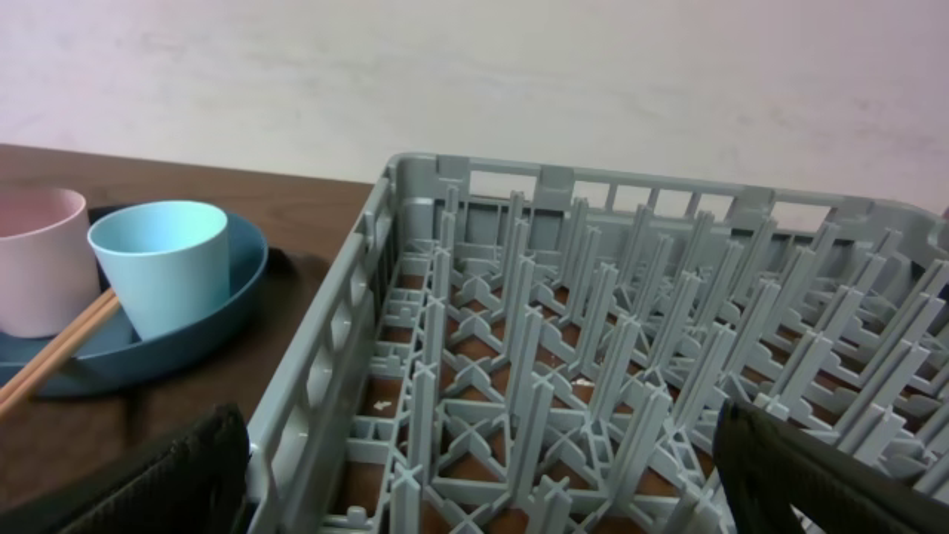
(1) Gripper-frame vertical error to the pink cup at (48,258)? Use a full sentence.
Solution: The up/down offset of the pink cup at (48,258) from the tool axis, in the end effector's frame, is 4.7 centimetres down.
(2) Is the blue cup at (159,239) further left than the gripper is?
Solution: yes
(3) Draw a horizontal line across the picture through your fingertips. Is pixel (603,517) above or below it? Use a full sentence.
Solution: Pixel (603,517) appears below the fingertips in the picture.
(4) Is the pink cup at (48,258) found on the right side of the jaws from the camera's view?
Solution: no
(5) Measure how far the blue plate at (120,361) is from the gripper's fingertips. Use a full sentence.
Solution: Right now, the blue plate is 26.2 centimetres from the gripper tips.
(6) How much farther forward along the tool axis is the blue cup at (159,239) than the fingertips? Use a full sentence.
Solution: Along the gripper's pointing direction, the blue cup at (159,239) lies ahead of the fingertips by 23.2 centimetres.
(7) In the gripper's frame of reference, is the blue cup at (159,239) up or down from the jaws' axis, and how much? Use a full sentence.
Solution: The gripper's vertical error to the blue cup at (159,239), expressed in its own frame, is 4.9 centimetres down.
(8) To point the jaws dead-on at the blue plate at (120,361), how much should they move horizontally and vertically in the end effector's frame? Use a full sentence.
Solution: The sideways and vertical offset from the gripper's axis to the blue plate at (120,361) is 19.7 centimetres to the left and 8.9 centimetres down.
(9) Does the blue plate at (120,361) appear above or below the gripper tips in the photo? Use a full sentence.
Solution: The blue plate at (120,361) appears above the gripper tips in the photo.
